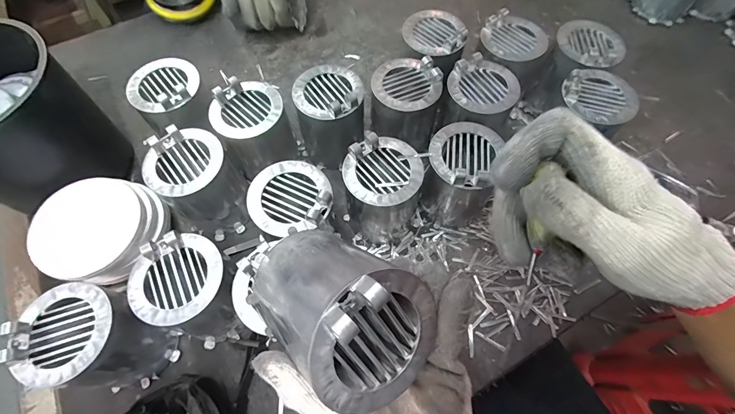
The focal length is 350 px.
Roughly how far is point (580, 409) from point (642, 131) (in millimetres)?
412

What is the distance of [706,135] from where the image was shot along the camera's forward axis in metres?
0.538

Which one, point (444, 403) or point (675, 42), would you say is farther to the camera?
point (675, 42)

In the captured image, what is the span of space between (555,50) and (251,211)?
44.3 cm

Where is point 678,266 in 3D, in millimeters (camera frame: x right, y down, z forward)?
(170, 33, 193)

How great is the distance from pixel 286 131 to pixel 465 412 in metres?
0.371

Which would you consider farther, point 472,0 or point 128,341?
point 472,0

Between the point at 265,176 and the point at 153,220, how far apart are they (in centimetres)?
16.3

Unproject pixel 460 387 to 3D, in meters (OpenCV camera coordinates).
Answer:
(0.064, 0.124, 0.242)

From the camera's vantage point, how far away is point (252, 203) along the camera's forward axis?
362 mm

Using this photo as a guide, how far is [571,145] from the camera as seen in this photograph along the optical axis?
19.9cm

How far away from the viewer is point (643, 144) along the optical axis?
0.529 metres

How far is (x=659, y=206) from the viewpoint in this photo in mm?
190

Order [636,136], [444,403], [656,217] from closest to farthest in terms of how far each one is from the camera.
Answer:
[656,217] < [444,403] < [636,136]

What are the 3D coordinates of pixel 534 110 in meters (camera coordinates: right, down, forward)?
(0.265, -0.153, 0.559)

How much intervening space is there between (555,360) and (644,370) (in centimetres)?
54.2

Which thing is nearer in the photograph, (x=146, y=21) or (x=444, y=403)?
(x=444, y=403)

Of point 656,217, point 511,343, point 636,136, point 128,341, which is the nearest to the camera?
point 656,217

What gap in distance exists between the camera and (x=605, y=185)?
0.641ft

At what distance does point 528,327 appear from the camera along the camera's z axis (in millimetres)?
418

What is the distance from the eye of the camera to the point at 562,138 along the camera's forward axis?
0.199 m

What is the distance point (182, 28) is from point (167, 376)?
1.938ft

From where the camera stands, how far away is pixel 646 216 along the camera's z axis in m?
0.192
